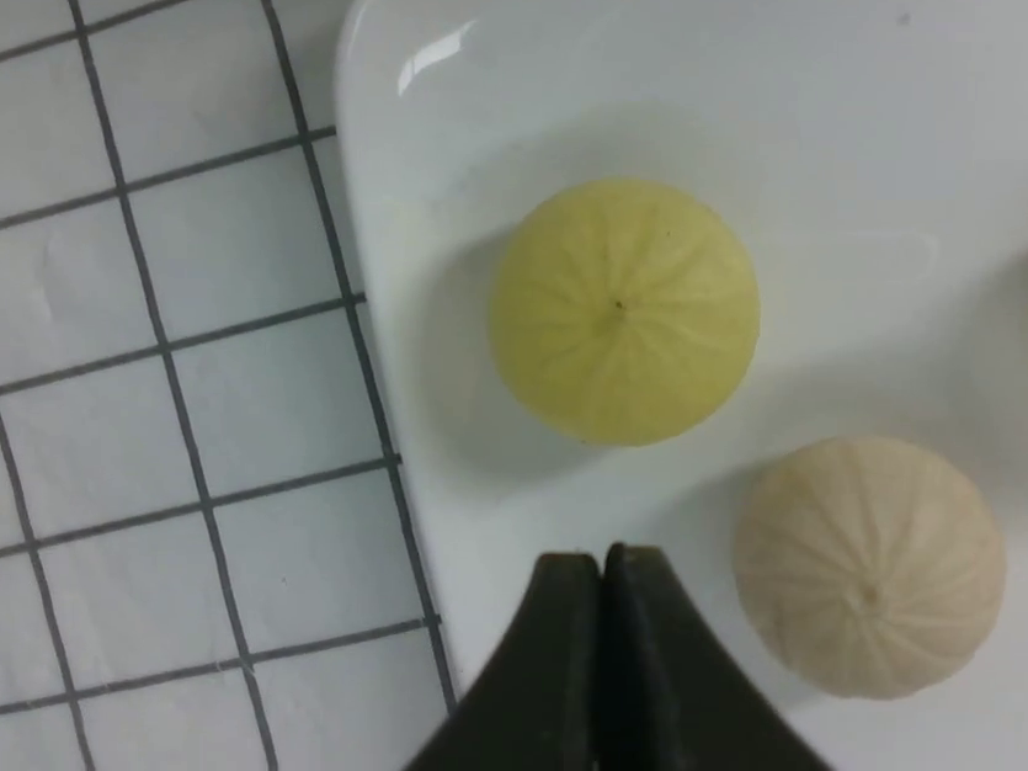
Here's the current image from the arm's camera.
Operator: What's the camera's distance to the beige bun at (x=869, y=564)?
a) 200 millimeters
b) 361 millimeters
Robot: a
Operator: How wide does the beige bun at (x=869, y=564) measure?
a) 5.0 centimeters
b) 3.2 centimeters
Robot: a
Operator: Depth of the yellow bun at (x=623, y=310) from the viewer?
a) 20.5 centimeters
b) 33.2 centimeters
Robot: a
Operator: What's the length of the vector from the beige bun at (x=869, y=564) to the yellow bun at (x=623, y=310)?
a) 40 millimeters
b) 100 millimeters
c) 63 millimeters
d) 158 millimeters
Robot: c
